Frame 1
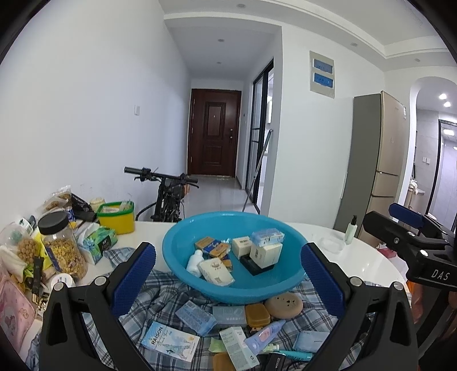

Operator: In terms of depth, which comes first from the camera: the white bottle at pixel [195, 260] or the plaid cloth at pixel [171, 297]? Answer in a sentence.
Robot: When the white bottle at pixel [195, 260] and the plaid cloth at pixel [171, 297] are compared by distance to the camera, the closer is the plaid cloth.
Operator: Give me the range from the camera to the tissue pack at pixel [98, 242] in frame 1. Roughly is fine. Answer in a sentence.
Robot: Seen from the camera, the tissue pack at pixel [98, 242] in frame 1 lies at a depth of 380 mm.
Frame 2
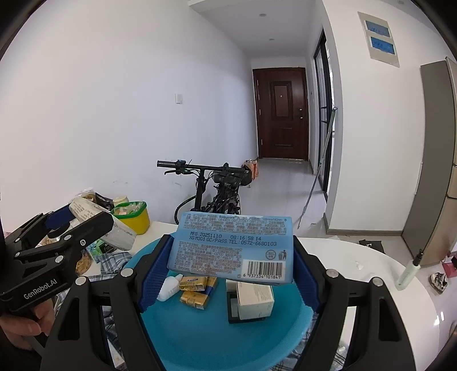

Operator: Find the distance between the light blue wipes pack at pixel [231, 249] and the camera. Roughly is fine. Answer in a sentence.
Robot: From the lens, the light blue wipes pack at pixel [231, 249] is about 96 mm away.
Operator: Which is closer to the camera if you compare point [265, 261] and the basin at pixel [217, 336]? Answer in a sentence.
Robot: Between point [265, 261] and the basin at pixel [217, 336], the lens is nearest to point [265, 261].
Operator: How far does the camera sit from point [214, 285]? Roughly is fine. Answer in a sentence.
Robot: The scene depth at point [214, 285] is 341 mm.
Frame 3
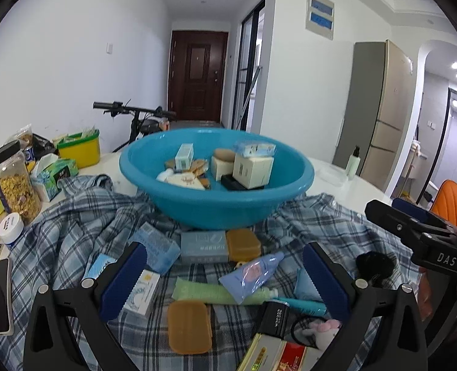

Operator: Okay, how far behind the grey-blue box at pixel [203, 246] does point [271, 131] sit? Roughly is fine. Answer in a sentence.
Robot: Depth-wise, point [271, 131] exceeds the grey-blue box at pixel [203, 246] by 1446 mm.
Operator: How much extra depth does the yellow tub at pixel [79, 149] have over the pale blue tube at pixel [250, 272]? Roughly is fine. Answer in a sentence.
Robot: The depth gap between the pale blue tube at pixel [250, 272] and the farther yellow tub at pixel [79, 149] is 199 mm.
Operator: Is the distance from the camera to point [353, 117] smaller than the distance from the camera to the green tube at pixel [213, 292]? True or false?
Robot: false
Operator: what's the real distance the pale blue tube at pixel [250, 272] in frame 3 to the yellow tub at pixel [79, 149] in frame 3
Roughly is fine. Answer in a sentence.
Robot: The direct distance between the pale blue tube at pixel [250, 272] in frame 3 and the yellow tub at pixel [79, 149] in frame 3 works out to 522 mm.
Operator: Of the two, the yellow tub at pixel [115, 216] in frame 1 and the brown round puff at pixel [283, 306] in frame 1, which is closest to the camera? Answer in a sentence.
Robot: Of the yellow tub at pixel [115, 216] in frame 1 and the brown round puff at pixel [283, 306] in frame 1, the camera is closer to the brown round puff.
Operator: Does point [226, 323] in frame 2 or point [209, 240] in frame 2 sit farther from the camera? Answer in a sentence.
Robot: Between point [209, 240] in frame 2 and point [226, 323] in frame 2, the one that lies farther from the camera is point [226, 323] in frame 2.
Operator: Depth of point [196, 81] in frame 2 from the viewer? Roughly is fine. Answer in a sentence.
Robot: The camera sees point [196, 81] in frame 2 at a depth of 1426 mm.
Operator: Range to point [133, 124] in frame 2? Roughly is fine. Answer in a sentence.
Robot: The photo places point [133, 124] in frame 2 at a depth of 868 mm.
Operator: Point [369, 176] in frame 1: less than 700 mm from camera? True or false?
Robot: false
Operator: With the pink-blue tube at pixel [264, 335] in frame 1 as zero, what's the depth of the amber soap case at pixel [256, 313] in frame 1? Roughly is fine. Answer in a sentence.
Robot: Subtracting the depth of the pink-blue tube at pixel [264, 335] in frame 1 from that of the amber soap case at pixel [256, 313] in frame 1 gives 54 mm.
